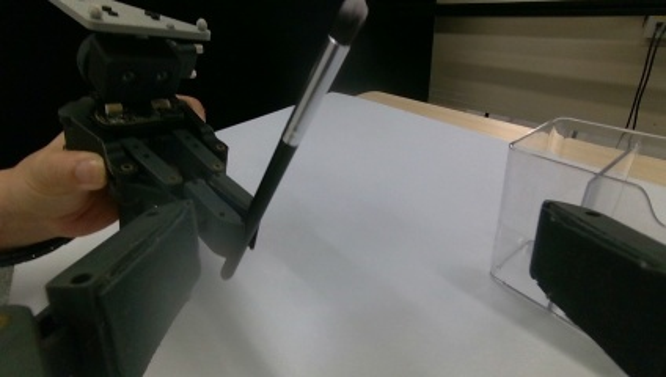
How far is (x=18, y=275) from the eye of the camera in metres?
0.30

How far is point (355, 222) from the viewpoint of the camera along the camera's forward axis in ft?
1.02

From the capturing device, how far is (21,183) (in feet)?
0.65

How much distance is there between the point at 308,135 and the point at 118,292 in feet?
1.47

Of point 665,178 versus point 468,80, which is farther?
point 468,80

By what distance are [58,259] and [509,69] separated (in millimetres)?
1611

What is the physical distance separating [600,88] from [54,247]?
5.153ft

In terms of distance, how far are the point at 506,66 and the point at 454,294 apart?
1.50 metres

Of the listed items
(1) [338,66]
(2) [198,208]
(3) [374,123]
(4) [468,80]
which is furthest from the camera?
(4) [468,80]

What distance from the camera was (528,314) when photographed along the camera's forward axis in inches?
8.28

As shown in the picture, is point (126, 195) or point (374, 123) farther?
point (374, 123)

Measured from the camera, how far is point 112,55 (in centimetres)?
17.0

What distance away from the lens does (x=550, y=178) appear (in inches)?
6.91

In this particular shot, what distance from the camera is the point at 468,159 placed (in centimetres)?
38.2

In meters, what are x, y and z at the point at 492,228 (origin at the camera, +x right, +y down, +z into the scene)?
(0.133, 0.033, 0.282)

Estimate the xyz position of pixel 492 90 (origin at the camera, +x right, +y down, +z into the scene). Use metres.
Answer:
(0.727, -0.448, 1.534)

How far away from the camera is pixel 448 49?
161.2 cm

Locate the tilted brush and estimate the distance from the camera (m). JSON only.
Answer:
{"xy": [303, 118], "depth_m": 0.113}
